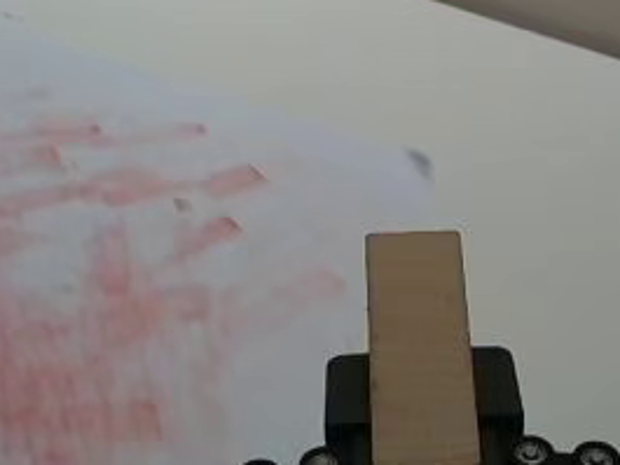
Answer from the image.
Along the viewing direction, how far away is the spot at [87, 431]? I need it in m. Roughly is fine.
I'd say 0.27 metres.

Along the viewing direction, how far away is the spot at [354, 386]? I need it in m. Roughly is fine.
I'd say 0.16 metres.

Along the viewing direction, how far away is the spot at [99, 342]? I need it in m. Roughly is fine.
I'd say 0.29 metres.

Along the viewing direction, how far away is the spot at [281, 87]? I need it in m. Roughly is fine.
I'd say 0.38 metres.

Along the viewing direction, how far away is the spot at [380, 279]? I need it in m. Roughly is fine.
I'd say 0.17 metres.

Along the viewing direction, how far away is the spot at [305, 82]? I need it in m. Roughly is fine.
I'd say 0.38 metres.

